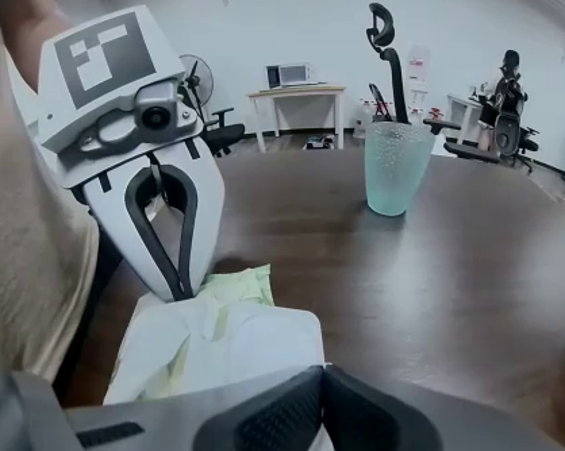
[request] Guess how far the spot at [265, 128] is from the lens. Use inches. No need to be exact. Tell me briefly.
[reply] Depth: 126 inches.
[request] Between the spot at [452, 111] and the spot at [139, 247], which is further from where the shot was taken? Tell me briefly.
[reply] The spot at [452, 111] is deeper.
[request] I want to know how far the spot at [307, 168] is from the camera. Use inches. No need to be exact. Tell me briefly.
[reply] It's roughly 15 inches from the lens.
[request] Tell me if the spot at [162, 257] is farther away than the spot at [473, 231].
[reply] no
[request] The spot at [257, 261] — depth? Use inches. No need to be exact. Tell me briefly.
[reply] Estimated at 9 inches.
[request] Between the spot at [473, 231] and the spot at [265, 128], what's the distance? Use inches. No need to be exact. Tell me briefly.
[reply] 134 inches or so.
